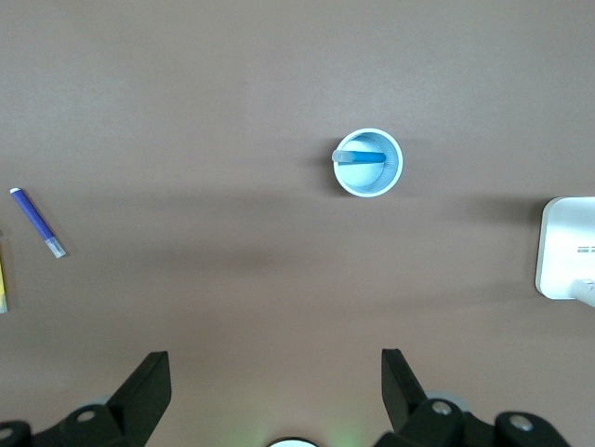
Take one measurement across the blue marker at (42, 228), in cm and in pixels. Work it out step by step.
Physical size ≈ 13.0 cm
Opposite edges: (14, 188), (61, 255)
Size in pixels = √((61 - 14)² + (255 - 188)²) = 82 px
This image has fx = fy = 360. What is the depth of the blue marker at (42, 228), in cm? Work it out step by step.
Distance = focal length · physical size / size in pixels = 360 · 13.0 / 82 = 57.1 cm
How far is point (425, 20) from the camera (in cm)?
51.7
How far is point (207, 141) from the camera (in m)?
0.567
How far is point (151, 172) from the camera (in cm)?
58.2
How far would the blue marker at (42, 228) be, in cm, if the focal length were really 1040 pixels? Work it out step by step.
Distance = focal length · physical size / size in pixels = 1040 · 13.0 / 82 = 164.9 cm
